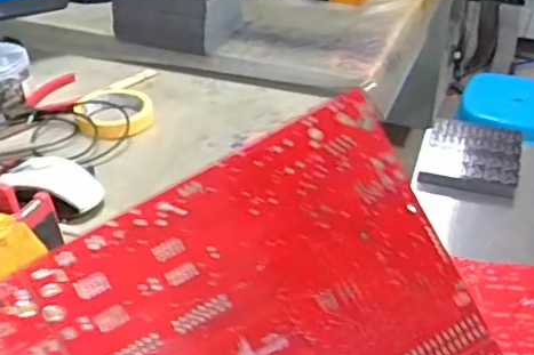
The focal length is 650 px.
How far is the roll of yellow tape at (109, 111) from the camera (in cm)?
83.8
